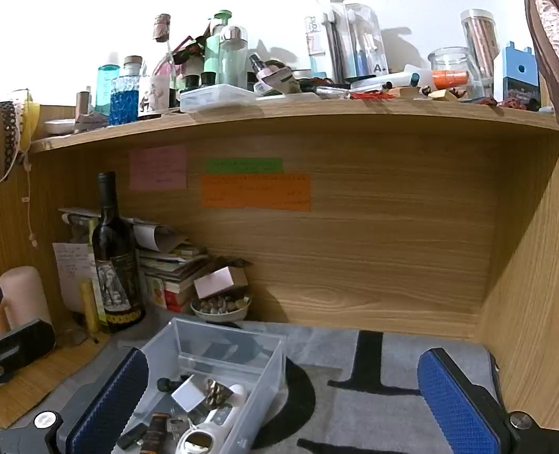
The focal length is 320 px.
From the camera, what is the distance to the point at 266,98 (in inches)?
12.40

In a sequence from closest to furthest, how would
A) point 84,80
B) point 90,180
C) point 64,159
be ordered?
point 64,159 → point 90,180 → point 84,80

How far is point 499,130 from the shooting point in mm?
296

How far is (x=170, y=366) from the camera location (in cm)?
40.2

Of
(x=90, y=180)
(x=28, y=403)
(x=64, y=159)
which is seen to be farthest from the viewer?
(x=90, y=180)

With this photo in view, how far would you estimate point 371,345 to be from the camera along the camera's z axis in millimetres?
471

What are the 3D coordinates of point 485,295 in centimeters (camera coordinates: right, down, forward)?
(35.1, 10.7, 45.9)

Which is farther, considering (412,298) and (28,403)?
(412,298)

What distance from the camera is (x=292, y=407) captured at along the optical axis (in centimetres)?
35.1

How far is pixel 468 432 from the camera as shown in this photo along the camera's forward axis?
6.3 cm

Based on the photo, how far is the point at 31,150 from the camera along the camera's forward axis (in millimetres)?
433

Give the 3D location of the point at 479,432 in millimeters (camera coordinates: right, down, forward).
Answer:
(52, 51, 59)

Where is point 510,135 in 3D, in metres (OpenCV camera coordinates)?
(0.294, -0.126, 0.326)

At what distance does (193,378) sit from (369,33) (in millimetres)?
573

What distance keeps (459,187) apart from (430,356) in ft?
1.486

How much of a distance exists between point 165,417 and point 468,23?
67.3 centimetres

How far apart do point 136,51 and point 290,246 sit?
0.568 m

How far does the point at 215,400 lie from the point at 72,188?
1.699 ft

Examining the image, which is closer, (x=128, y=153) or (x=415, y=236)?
(x=415, y=236)

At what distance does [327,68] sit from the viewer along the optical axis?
17.72 inches

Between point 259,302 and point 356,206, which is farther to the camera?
point 259,302

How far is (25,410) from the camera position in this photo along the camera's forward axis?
0.949 feet

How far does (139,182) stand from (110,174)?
7.49 inches
